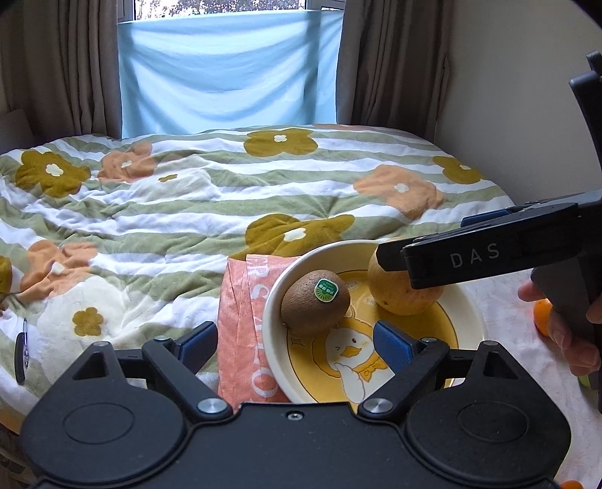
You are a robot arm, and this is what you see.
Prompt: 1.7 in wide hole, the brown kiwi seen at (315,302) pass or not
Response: No.

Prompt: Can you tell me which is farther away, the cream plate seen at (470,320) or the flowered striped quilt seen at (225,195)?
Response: The flowered striped quilt.

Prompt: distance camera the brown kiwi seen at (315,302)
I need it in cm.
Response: Approx. 22.2 cm.

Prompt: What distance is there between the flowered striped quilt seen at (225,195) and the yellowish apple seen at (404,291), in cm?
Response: Approx. 63.3 cm.

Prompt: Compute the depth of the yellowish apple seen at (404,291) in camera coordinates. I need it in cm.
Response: Approx. 21.6 cm.

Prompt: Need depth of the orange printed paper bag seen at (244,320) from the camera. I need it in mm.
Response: Approx. 241 mm.

